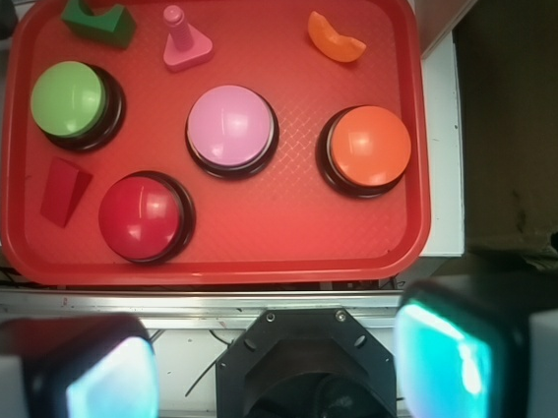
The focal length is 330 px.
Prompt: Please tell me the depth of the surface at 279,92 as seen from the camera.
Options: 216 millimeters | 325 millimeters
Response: 325 millimeters

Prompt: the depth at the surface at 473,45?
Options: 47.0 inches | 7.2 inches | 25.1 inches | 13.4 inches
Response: 13.4 inches

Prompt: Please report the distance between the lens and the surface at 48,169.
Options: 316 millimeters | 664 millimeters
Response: 316 millimeters

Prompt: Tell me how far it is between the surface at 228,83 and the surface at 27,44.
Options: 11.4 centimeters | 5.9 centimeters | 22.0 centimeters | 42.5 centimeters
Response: 22.0 centimeters

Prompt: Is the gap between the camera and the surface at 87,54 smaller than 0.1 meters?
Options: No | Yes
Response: No

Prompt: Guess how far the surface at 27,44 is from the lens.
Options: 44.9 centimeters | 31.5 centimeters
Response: 31.5 centimeters

